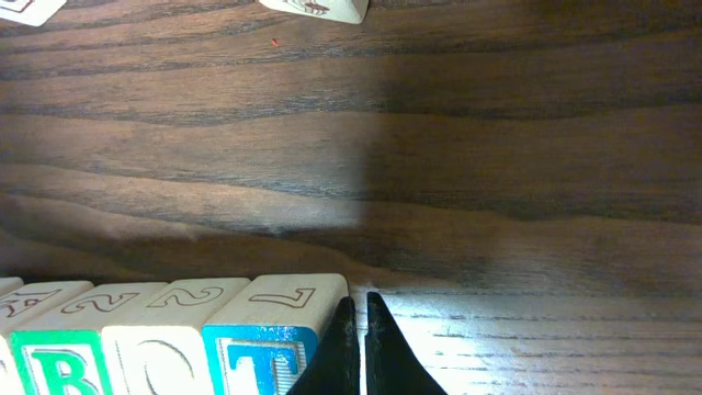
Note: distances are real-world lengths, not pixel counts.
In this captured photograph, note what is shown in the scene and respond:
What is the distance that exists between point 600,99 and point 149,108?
12.7 cm

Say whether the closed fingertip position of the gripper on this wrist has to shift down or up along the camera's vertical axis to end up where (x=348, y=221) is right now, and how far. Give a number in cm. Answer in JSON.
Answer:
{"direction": "up", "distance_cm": 2.7}

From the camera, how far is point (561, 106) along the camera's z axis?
87 mm

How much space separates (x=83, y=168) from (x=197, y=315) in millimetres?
73

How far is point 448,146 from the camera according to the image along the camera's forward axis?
0.10m

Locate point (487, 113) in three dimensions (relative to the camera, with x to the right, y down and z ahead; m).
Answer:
(0.036, -0.021, 0.091)

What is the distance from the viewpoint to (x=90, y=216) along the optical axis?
0.13m

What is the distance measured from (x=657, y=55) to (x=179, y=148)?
5.12 inches

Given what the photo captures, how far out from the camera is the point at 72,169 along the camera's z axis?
0.12 m

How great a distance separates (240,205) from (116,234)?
1.99 inches

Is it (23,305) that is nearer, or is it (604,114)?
(604,114)

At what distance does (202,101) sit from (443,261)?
8.6cm

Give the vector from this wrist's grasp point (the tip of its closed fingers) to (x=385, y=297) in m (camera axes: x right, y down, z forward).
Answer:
(0.012, -0.004, 0.012)

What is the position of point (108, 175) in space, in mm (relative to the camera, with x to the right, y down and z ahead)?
(-82, -7, 121)

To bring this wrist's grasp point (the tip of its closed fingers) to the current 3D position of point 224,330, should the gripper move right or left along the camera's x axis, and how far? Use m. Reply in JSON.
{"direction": "left", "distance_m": 0.030}

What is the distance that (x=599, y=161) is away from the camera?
88 millimetres

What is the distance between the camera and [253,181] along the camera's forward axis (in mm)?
109

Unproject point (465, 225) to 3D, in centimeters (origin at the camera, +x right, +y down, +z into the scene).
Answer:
(3.2, 0.8, 9.8)

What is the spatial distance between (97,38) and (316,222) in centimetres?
9.2

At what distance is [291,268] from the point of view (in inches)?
4.40

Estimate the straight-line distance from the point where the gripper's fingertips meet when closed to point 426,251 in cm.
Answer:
3.0

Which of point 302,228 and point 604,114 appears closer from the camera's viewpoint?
point 604,114

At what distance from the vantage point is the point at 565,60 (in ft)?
0.28

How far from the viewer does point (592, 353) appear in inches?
3.78
